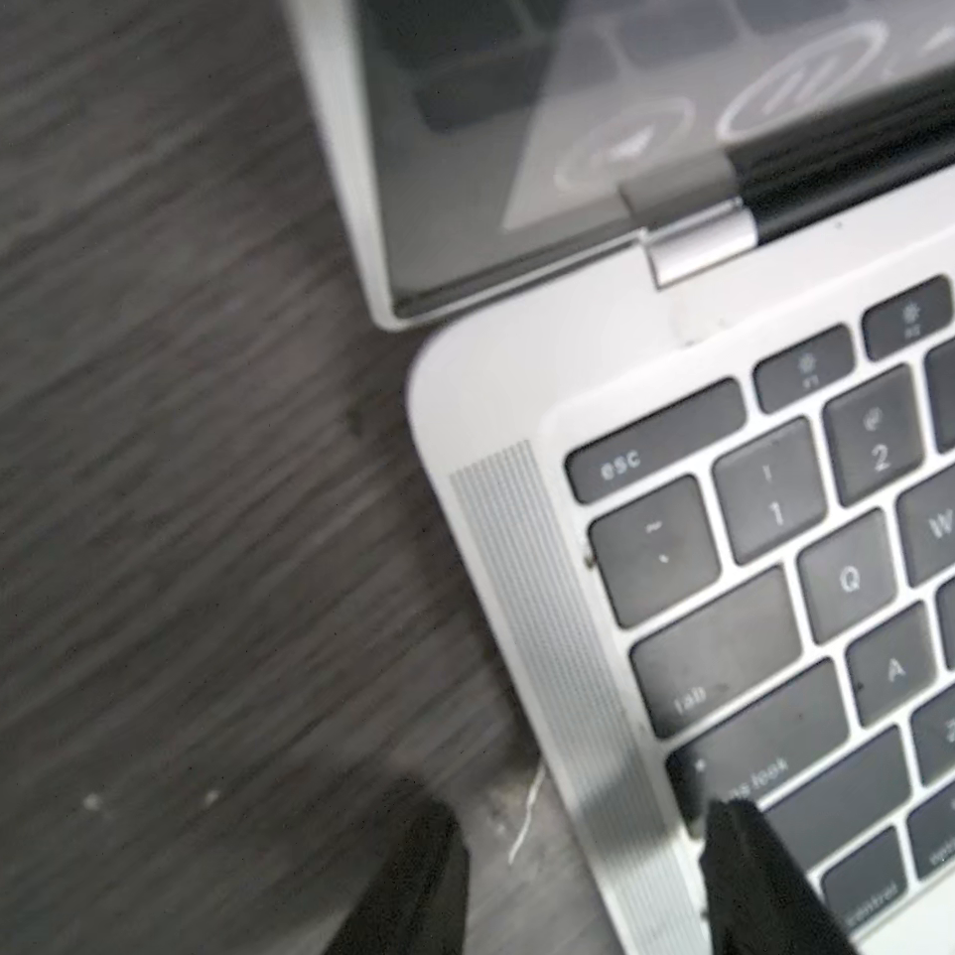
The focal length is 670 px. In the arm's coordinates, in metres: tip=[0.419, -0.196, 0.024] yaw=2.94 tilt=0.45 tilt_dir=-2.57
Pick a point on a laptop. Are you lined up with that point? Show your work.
Laptop: at (950, 250)
Spot straight below the gripper: (575, 842)
Error right in the picture ≈ 0.058 m
Error up in the picture ≈ 0.078 m
Picture right, in the arm's axes = (cos(yaw), sin(yaw)) = (cos(2.94), sin(2.94)) = (-0.980, 0.200)
Picture up, in the arm's axes = (-sin(yaw), cos(yaw)) = (-0.200, -0.980)
Move = error right × picture right + error up × picture up = 0.058 × (-0.980, 0.200) + 0.078 × (-0.200, -0.980) = (-0.072, -0.065) m
Goal = tip + move = (0.419, -0.196) + (-0.072, -0.065) = (0.347, -0.261) m
Length of the move = √((-0.072)² + (-0.065)²) = 0.097 m
Lined up (within 0.02 m)? 0.097 ≥ 0.02, so no
